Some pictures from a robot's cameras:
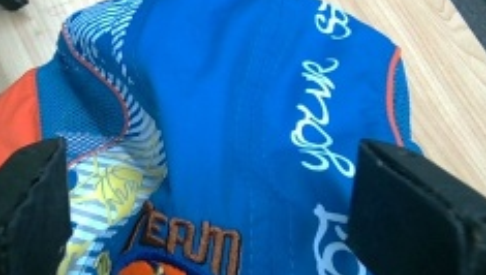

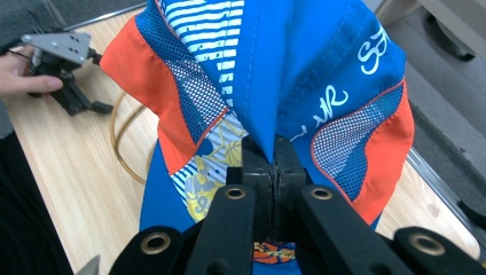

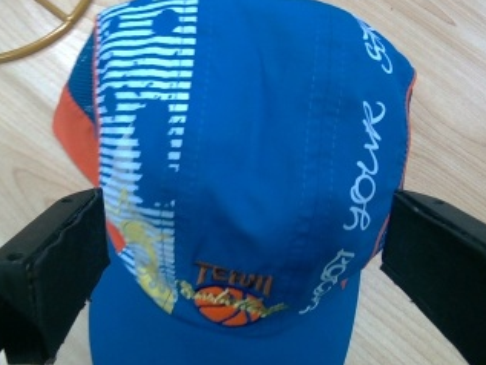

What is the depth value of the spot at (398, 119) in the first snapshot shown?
approximately 14.7 cm
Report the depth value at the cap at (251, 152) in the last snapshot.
approximately 11.9 cm
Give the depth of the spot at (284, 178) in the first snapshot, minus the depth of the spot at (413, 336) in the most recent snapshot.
-10.2 cm
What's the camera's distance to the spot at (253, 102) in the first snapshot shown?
approximately 12.9 cm
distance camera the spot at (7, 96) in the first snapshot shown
approximately 18.8 cm
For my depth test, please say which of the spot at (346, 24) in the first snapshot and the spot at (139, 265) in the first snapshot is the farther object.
the spot at (346, 24) in the first snapshot
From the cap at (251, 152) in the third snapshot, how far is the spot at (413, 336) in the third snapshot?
approximately 17.4 cm
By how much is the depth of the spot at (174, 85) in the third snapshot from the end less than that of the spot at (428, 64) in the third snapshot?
14.1 cm
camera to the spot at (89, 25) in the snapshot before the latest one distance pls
approximately 52.6 cm
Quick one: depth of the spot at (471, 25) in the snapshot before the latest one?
approximately 106.3 cm
